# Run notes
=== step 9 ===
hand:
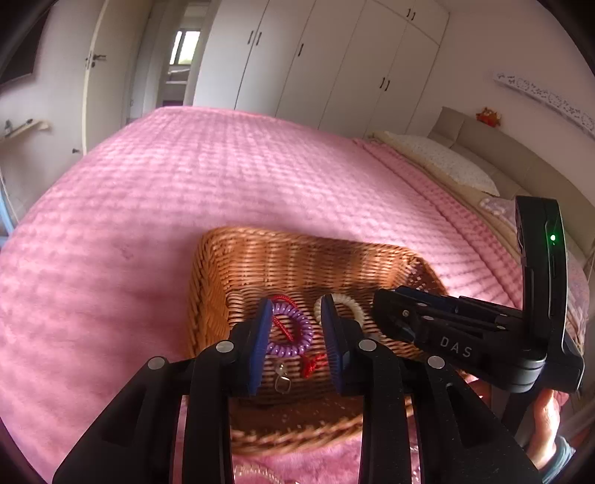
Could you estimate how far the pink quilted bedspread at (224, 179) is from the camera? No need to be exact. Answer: That's 40 cm.
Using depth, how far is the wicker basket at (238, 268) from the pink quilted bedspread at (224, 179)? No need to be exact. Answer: Estimated: 24 cm.
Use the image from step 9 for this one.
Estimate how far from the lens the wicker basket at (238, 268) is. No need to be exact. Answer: Maybe 23 cm.
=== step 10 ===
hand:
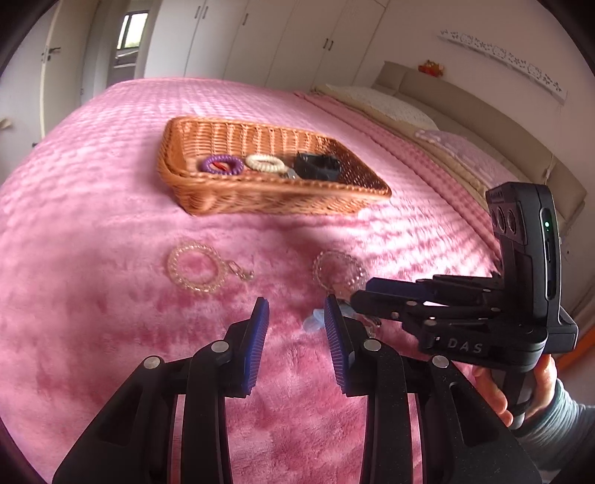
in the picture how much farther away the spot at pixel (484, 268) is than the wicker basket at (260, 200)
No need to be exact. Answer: by 16 cm
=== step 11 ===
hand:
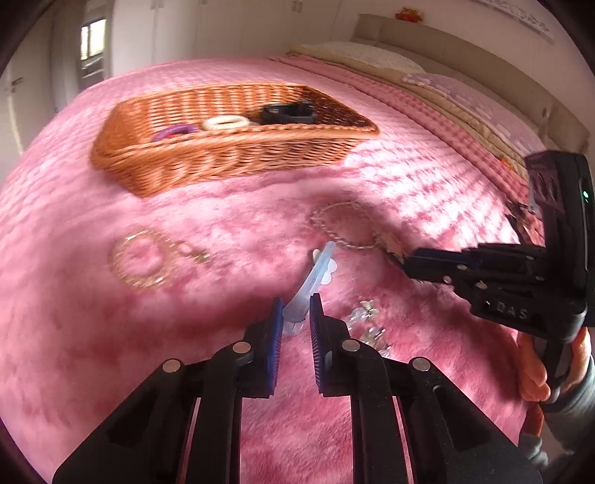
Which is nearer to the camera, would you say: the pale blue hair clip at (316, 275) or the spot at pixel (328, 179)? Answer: The nearer one is the pale blue hair clip at (316, 275).
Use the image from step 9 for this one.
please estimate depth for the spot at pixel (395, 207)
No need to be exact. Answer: The depth is 59 cm.
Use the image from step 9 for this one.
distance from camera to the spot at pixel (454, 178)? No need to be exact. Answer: Maybe 88 cm.
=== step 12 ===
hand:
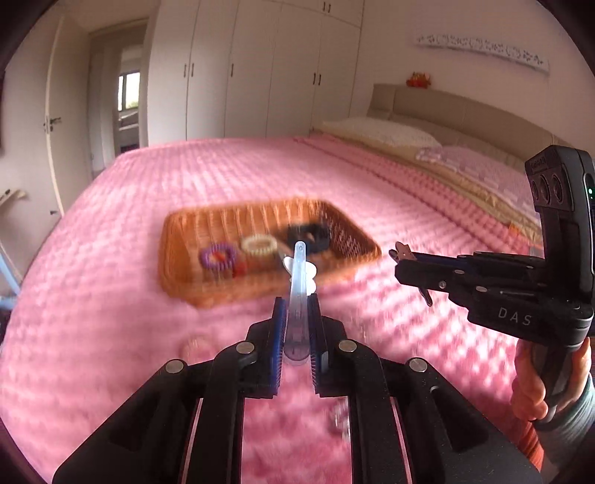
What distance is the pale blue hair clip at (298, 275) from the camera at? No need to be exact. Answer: I'd estimate 14 cm.
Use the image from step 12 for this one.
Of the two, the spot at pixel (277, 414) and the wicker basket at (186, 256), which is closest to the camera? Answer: The spot at pixel (277, 414) is closer.
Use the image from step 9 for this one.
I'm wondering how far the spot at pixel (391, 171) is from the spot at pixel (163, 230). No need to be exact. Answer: My estimate is 99 cm.
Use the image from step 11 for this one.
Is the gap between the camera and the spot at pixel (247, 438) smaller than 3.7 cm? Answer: nope
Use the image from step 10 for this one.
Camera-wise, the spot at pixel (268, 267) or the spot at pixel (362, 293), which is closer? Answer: That would be the spot at pixel (362, 293).
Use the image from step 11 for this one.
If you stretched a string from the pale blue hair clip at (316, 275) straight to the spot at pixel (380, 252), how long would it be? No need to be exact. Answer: Somewhere around 7 cm.
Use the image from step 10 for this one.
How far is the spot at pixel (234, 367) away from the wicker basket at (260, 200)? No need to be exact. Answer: Straight line: 19 cm.
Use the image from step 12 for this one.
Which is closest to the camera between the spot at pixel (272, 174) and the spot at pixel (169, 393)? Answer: The spot at pixel (169, 393) is nearer the lens.
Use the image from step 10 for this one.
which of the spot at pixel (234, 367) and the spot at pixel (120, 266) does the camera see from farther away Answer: Farther: the spot at pixel (120, 266)
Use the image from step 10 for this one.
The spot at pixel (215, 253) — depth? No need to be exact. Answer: It's roughly 20 cm from the lens.
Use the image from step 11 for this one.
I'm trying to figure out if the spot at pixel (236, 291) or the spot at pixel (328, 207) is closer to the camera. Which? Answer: The spot at pixel (236, 291), I think.
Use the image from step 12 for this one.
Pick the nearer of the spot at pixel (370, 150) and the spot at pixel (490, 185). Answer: That's the spot at pixel (490, 185).
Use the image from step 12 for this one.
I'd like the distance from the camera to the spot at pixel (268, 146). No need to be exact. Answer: Close to 111 cm.
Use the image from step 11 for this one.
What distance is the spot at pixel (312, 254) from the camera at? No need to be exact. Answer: Somewhere near 17 cm.
